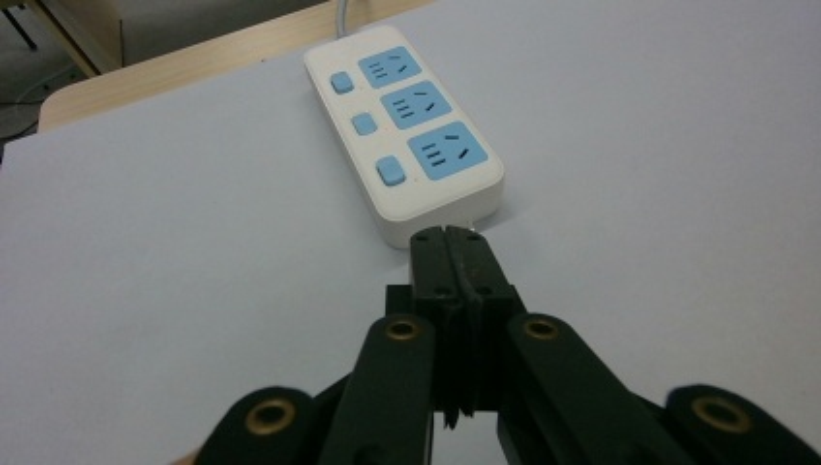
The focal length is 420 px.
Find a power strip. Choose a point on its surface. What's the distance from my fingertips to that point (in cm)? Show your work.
Where the fingertips would meet: at (448, 256), depth: about 11.2 cm
Power strip: at (426, 163), depth: about 22.3 cm
Forward = object depth - fingertip depth = 22.3 - 11.2 = 11.1 cm
Right of the fingertips: about -0.1 cm
Down from the fingertips: about -4.3 cm
Straight-line distance = sqrt(forward^2 + right^2 + down^2) = sqrt(11.1^2 + (-0.1)^2 + (-4.3)^2) = 11.9 cm
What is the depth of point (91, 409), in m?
0.196
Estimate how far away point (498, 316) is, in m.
0.078
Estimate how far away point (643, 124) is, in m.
0.265
